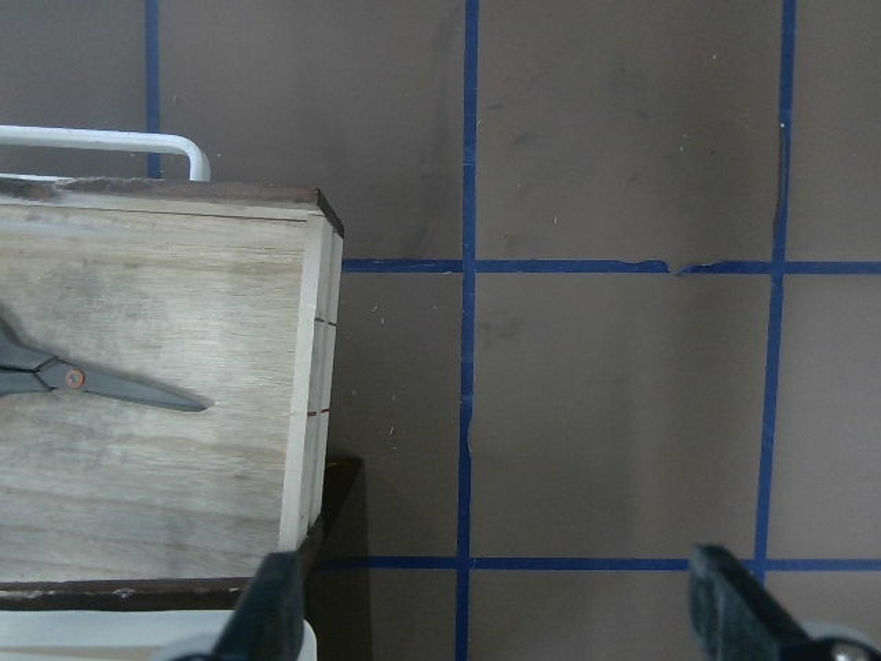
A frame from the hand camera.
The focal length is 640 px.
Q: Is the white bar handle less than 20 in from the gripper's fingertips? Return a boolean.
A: true
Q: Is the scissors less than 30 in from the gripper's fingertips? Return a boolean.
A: true
